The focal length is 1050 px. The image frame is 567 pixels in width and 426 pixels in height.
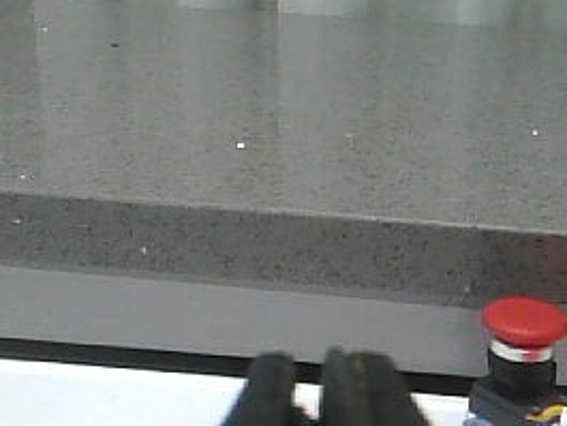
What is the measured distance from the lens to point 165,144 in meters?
0.646

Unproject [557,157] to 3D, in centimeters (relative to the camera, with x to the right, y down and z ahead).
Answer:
(17.0, -3.5, 64.5)

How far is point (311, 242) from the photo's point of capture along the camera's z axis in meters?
0.539

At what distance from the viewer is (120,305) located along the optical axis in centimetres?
57.3

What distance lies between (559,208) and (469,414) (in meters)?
0.128

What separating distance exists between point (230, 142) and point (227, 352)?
14.4cm

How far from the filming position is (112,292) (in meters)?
0.571

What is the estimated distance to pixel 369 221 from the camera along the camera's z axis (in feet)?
1.740

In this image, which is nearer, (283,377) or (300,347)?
(283,377)

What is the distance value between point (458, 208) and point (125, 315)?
0.189 m

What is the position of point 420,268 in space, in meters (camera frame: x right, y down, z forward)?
(0.070, 0.029, 0.535)

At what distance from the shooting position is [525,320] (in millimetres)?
467

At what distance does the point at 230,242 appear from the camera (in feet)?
1.793

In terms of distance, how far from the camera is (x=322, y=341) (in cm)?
56.4

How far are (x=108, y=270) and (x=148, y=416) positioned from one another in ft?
0.274

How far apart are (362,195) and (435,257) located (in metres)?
0.056

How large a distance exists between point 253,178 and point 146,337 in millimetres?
105

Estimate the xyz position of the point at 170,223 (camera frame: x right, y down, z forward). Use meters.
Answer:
(-0.059, 0.005, 0.548)

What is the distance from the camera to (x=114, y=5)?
116.1 centimetres
